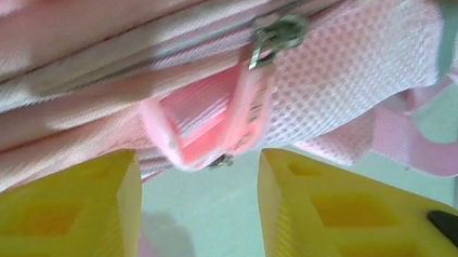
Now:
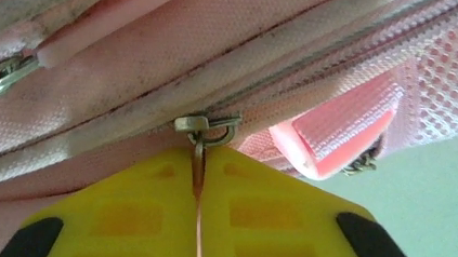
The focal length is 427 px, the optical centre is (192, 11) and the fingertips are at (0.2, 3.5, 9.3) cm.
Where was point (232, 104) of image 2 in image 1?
[107, 82]
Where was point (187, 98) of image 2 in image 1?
[69, 76]
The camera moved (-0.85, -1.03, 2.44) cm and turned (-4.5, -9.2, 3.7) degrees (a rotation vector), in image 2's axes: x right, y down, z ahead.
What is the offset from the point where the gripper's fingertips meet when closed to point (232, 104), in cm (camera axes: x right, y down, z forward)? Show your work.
In image 1: (107, 82)
Lens distortion: small
With the camera's turn undone = (107, 82) rotated by (4.5, 9.2, -3.7) degrees = (181, 50)
Disparity in y = 50 − 104 = -54 px
Pixels from centre = 50 − 11 = 39 px
Depth = (focal length × move down − pixels from centre × move ahead) / disparity = (427 × (-1.03) − 39 × 2.44) / (-54) = (-439.81 − 95.16) / (-54) = -534.97 / (-54) = 9.9 cm
Right of the camera = (x − centre x) × depth / focal length = (232 − 192) × 9.9 / 427 = 0.9 cm
Down from the camera = (y − centre y) × depth / focal length = (104 − 11) × 9.9 / 427 = 2.2 cm
From the fingertips = (right, down, depth) − fingertips = (0.9, 2.2, 9.9) − (0.2, 3.5, 9.3) = (0.7, -1.3, 0.6) cm
Between the fingers? maybe
